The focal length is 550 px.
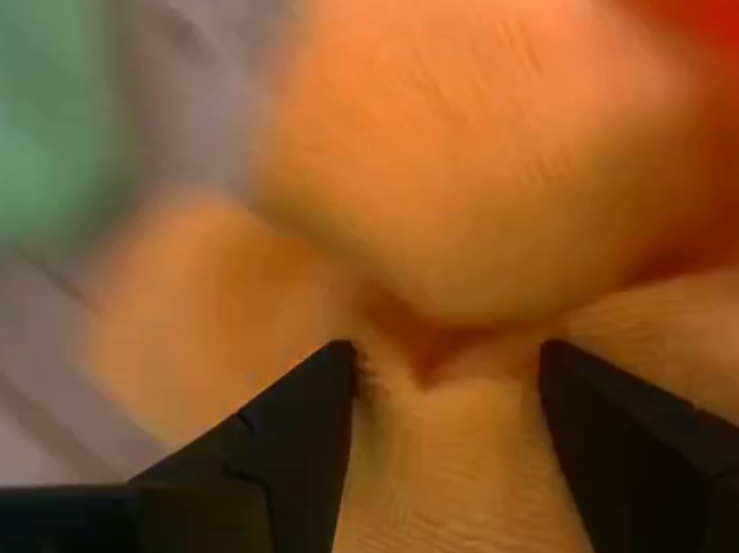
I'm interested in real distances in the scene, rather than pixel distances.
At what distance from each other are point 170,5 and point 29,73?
49mm

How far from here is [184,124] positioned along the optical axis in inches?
6.65

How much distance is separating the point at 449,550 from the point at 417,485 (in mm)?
14

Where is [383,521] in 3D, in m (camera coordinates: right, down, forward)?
(0.003, 0.049, 0.110)

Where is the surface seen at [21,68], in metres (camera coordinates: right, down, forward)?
(-0.106, -0.063, 0.174)

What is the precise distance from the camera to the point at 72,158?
17.4cm

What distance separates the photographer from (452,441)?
10.3 cm

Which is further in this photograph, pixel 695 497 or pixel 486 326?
pixel 486 326

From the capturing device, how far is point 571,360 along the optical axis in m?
0.094

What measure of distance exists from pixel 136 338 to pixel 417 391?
89mm

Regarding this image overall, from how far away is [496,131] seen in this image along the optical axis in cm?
10.8

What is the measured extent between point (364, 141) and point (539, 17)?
0.141ft

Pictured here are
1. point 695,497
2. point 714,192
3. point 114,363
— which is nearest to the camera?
point 695,497

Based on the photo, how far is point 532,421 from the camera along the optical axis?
4.05 inches

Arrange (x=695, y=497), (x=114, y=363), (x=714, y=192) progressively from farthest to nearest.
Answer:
1. (x=114, y=363)
2. (x=714, y=192)
3. (x=695, y=497)

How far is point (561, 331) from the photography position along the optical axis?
10.8cm

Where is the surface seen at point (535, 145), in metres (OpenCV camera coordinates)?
(0.032, -0.026, 0.106)

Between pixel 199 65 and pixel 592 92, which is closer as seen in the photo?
pixel 592 92

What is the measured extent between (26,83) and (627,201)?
0.175m

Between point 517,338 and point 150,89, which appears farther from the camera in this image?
point 150,89

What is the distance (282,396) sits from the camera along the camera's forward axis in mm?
79

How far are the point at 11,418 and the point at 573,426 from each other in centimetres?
17.9

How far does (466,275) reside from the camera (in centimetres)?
10.9
